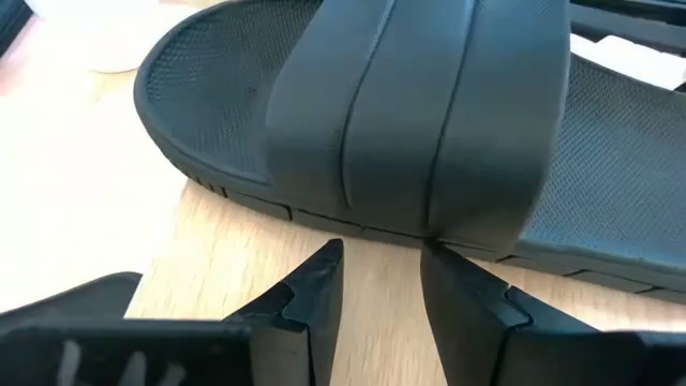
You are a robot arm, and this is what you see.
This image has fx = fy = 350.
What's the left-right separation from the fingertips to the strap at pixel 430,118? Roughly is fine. right 11 millimetres
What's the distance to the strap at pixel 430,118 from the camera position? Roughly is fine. around 86 millimetres
